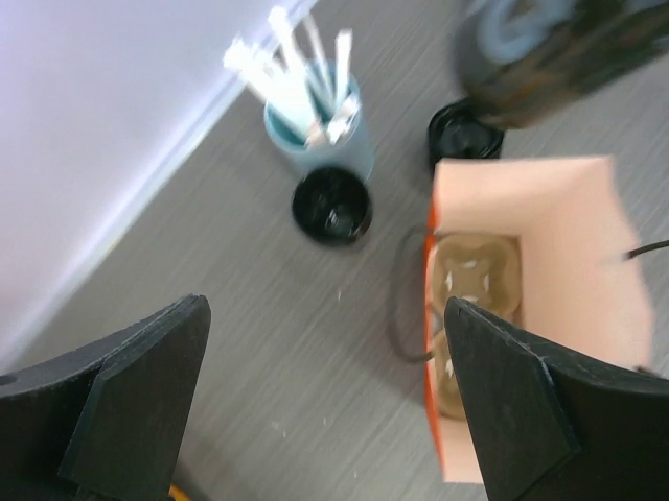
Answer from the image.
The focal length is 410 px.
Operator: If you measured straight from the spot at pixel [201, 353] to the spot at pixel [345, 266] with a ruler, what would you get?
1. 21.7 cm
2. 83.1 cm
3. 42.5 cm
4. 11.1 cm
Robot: 3.
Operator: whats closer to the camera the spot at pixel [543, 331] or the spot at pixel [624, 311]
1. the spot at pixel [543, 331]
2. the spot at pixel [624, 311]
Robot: 2.
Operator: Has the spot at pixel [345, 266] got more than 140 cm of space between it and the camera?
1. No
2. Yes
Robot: 1.
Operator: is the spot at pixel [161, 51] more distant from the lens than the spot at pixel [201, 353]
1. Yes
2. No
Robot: 1.
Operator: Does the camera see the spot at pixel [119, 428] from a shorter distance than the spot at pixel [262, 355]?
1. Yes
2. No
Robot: 1.
